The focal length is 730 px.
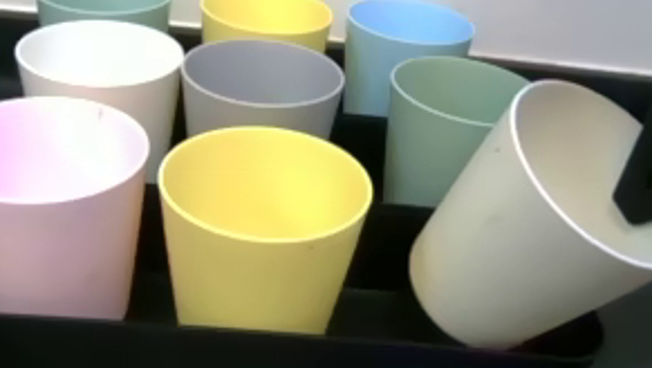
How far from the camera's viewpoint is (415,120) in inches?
12.87

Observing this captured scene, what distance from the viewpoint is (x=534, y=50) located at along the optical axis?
0.496 metres

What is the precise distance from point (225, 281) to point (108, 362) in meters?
0.058

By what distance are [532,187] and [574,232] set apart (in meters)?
0.018

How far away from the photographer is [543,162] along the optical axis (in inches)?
10.75

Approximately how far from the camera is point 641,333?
34.8 centimetres

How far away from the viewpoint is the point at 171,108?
334 millimetres

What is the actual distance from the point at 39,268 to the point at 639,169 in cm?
20.4

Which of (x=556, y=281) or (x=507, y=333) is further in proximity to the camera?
(x=507, y=333)

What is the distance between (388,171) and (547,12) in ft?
0.652

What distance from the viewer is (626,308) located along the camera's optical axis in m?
0.362

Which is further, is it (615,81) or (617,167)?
(615,81)

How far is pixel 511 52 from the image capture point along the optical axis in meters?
0.496

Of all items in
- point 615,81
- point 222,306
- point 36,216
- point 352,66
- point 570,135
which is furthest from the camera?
point 615,81

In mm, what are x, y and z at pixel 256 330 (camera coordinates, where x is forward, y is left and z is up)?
(248, 24, -51)

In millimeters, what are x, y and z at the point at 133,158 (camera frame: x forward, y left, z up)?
(266, 71, 9)

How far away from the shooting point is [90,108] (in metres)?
0.276

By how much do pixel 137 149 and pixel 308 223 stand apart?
0.071 metres

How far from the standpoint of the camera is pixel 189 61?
0.334 metres

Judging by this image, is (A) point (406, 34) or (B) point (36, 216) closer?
(B) point (36, 216)

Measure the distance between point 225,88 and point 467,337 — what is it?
166 mm

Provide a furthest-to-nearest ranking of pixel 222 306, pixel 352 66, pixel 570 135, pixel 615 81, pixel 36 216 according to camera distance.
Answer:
pixel 615 81 → pixel 352 66 → pixel 570 135 → pixel 222 306 → pixel 36 216

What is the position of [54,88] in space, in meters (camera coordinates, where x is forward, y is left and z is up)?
(0.302, 0.114, 0.040)
